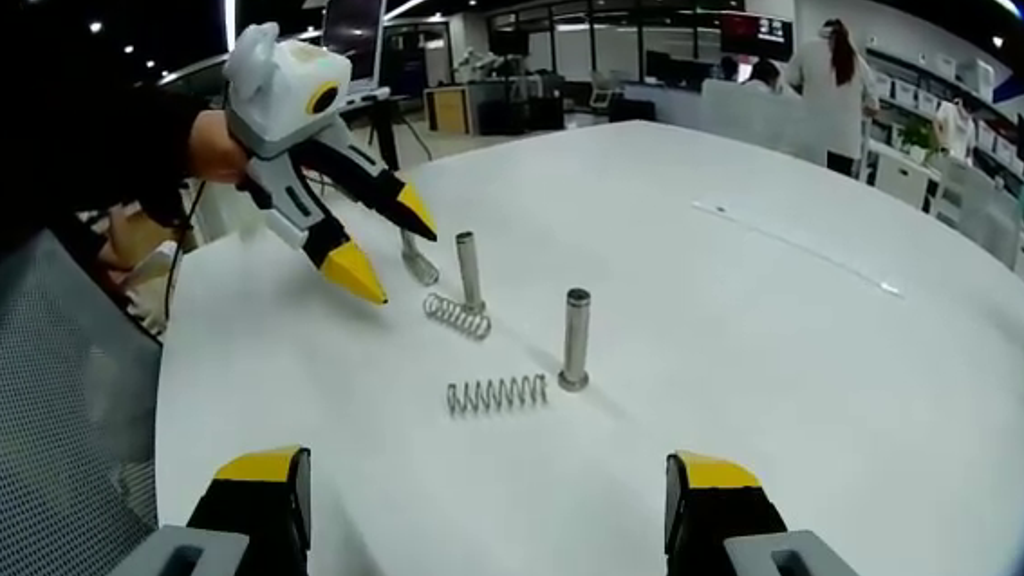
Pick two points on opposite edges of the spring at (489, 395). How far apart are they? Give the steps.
Actual size ~ 5.4 cm
Edge pixels: (446, 400), (545, 390)
Apparent size = sqrt((545 - 446)**2 + (400 - 390)**2) = 100 px
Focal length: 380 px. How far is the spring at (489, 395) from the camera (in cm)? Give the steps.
Distance = focal length * actual size / apparent size = 380 * 5.4 / 100 = 20.5 cm
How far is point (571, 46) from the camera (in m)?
5.143
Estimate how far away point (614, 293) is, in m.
0.272
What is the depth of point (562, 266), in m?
0.313
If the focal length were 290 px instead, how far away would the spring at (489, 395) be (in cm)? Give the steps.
Distance = focal length * actual size / apparent size = 290 * 5.4 / 100 = 15.7 cm
